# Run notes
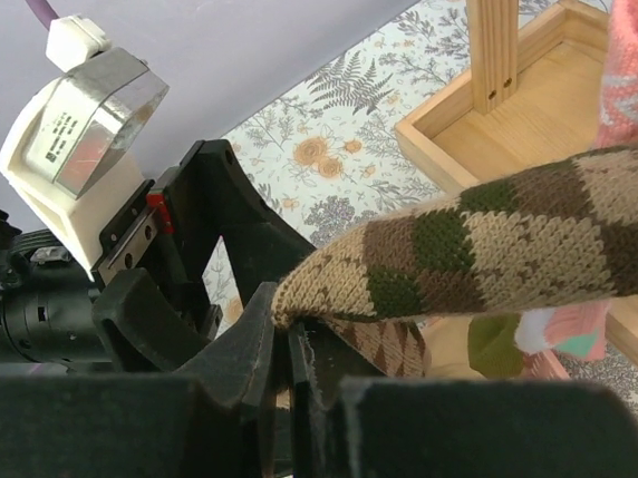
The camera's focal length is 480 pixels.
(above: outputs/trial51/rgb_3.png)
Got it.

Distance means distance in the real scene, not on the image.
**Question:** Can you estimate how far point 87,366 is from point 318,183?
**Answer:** 411 mm.

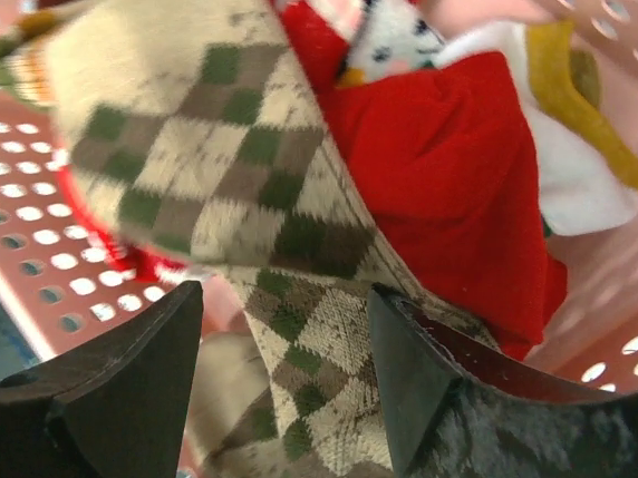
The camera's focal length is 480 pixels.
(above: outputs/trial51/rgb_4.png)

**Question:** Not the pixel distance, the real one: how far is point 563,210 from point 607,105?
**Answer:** 51 mm.

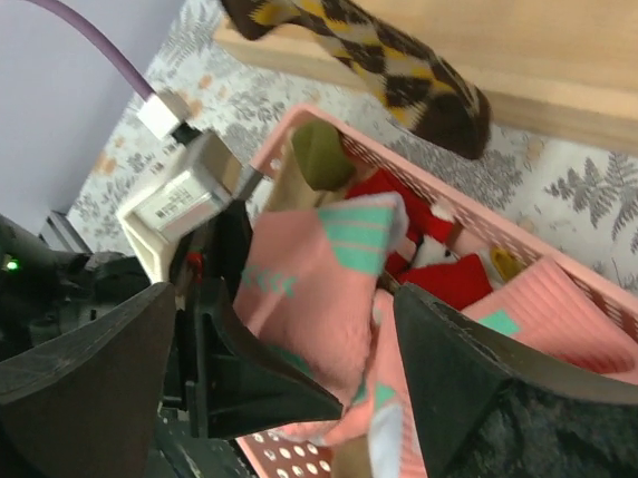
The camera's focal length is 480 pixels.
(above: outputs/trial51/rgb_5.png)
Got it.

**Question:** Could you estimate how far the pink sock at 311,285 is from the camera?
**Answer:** 297 mm.

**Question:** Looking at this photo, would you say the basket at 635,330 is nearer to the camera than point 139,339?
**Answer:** No.

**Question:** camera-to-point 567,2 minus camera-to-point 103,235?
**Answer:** -269 mm.

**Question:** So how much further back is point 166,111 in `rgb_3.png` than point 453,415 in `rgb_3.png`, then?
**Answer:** 638 mm.

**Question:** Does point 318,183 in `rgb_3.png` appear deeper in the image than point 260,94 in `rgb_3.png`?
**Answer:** No.

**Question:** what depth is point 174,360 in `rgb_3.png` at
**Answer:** 153 mm.

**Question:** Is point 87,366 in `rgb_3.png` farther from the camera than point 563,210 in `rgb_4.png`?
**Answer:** Yes.

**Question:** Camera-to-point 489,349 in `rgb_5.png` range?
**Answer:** 93 mm.

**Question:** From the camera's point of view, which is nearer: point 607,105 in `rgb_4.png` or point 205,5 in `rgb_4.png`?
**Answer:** Point 205,5 in `rgb_4.png`.

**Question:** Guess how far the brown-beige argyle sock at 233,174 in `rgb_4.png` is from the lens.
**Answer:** 132 mm.

